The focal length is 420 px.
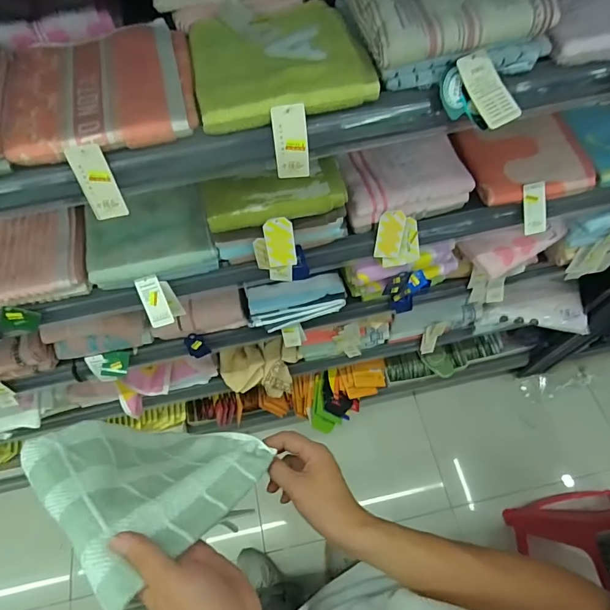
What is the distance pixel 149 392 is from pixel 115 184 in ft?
2.517

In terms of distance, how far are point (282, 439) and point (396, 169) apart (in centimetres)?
41.8

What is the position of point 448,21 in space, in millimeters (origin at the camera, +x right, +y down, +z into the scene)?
(142, -282, 412)

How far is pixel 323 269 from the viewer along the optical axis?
69.2cm

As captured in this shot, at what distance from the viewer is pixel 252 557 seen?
1.317 meters

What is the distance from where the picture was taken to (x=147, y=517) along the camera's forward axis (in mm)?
339

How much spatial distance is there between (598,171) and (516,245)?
0.169 m

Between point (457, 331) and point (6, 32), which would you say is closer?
point (6, 32)

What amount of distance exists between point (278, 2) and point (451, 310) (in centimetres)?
82.1

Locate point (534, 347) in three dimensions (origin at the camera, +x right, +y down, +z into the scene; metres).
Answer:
(0.786, 0.146, 1.422)

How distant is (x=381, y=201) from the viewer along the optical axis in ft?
1.966

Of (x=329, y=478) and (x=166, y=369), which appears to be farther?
(x=166, y=369)

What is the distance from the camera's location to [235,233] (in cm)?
56.3

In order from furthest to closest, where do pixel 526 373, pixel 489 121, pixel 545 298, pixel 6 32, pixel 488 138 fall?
pixel 526 373 > pixel 545 298 > pixel 488 138 > pixel 6 32 > pixel 489 121

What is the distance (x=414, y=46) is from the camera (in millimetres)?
413

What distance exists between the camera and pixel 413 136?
1.512 ft

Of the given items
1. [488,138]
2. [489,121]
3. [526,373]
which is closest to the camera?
[489,121]

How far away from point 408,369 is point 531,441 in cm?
69.1

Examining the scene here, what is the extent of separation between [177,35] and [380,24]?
0.765 feet

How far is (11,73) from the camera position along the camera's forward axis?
0.452 metres

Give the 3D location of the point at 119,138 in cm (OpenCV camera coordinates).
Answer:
(-18.6, -16.7, 41.5)

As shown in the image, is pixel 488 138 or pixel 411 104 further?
pixel 488 138

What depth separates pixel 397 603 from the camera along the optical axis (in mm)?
391
